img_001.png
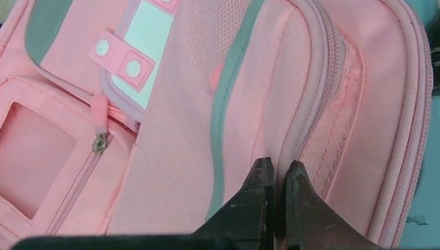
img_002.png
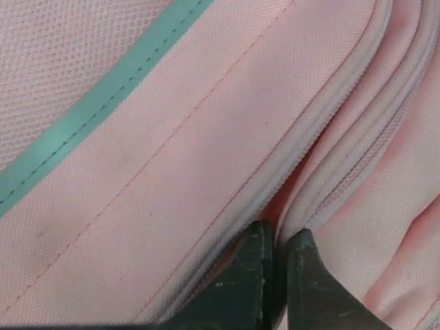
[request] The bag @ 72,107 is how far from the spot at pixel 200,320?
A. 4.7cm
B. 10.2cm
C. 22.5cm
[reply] B
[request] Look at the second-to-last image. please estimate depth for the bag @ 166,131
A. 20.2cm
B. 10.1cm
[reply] A
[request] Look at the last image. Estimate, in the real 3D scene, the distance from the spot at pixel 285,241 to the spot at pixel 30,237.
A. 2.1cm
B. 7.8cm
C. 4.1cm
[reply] B
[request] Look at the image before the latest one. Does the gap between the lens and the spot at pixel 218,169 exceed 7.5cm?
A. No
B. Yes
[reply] B
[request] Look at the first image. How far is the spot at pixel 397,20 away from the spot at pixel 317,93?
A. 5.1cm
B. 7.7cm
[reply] A
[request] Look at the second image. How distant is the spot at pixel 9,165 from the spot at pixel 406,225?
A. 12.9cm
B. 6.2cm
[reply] A
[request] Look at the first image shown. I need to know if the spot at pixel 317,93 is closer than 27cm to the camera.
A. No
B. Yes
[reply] B
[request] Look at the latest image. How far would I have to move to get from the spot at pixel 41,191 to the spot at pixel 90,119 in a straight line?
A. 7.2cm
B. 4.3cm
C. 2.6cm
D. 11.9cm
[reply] C
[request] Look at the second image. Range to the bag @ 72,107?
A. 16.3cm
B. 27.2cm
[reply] A
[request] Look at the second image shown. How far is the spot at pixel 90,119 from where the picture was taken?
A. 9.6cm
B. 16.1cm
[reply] B
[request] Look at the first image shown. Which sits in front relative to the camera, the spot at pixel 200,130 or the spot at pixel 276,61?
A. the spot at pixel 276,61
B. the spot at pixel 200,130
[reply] A
